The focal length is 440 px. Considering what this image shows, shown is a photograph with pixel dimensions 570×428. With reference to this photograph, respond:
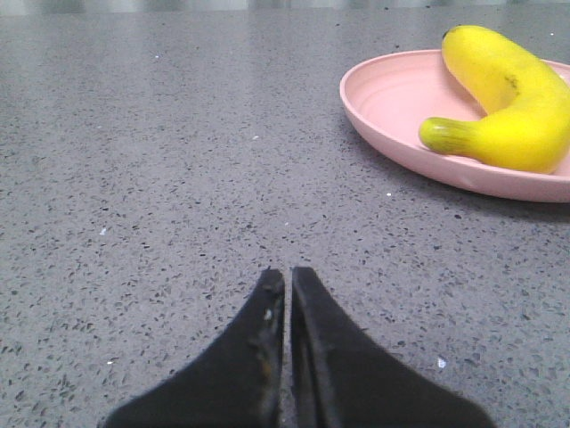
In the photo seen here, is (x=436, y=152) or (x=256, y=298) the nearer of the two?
(x=256, y=298)

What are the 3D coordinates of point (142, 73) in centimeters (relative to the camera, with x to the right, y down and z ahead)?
(-12.8, -10.9, 39.3)

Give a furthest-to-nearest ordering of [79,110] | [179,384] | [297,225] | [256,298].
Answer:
1. [79,110]
2. [297,225]
3. [256,298]
4. [179,384]

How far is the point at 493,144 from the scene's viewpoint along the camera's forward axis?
0.209 meters

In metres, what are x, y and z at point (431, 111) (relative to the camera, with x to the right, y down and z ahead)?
(0.107, -0.062, 0.323)

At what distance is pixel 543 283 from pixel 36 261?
0.214 metres

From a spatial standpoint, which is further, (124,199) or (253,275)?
(124,199)

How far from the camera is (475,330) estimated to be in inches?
6.43

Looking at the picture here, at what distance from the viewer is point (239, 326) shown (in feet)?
0.267

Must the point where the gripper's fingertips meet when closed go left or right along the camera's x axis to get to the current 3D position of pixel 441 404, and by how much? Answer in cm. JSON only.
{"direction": "right", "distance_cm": 2.0}

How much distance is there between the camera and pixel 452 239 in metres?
0.207

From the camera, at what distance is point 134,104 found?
33.5cm

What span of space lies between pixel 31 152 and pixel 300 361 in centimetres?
24.6

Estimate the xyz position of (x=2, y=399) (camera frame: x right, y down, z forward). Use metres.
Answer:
(-0.089, 0.064, 0.138)

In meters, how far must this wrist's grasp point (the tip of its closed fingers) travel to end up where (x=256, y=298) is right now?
0.026

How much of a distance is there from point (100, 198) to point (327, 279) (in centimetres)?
12.8

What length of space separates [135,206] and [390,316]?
5.34 inches

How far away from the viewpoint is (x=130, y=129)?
0.980 ft

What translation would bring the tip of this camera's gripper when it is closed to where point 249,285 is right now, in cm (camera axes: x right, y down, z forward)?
(-1.4, 0.4, 6.4)

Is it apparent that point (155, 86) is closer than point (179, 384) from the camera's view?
No

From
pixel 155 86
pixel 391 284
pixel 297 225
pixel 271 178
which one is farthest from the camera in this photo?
pixel 155 86

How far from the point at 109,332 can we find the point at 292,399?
70 mm

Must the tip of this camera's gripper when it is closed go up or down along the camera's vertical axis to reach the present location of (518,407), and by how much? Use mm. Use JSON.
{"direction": "down", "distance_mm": 33}

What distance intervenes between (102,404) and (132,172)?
0.142 metres

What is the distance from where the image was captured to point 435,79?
35.5 centimetres

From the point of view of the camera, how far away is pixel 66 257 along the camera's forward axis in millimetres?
193

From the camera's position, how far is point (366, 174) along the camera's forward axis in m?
0.254
